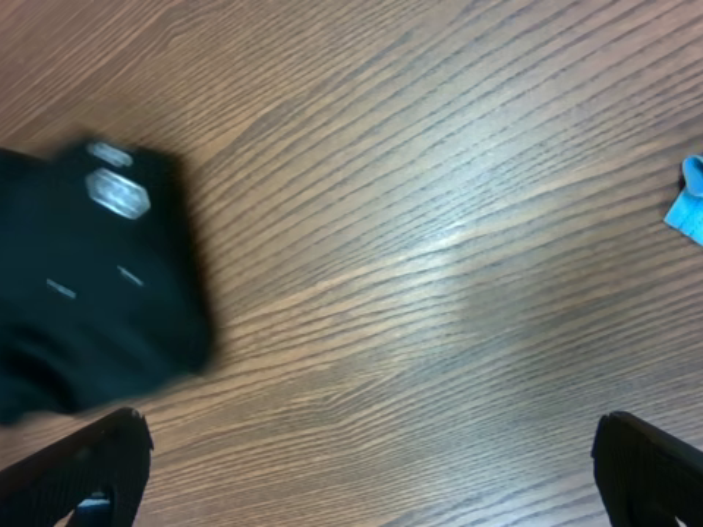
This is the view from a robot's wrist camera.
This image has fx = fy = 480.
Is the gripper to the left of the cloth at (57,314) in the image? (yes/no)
no
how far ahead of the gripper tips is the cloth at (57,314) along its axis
Approximately 8.6 in.
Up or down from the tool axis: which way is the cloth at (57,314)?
Down.
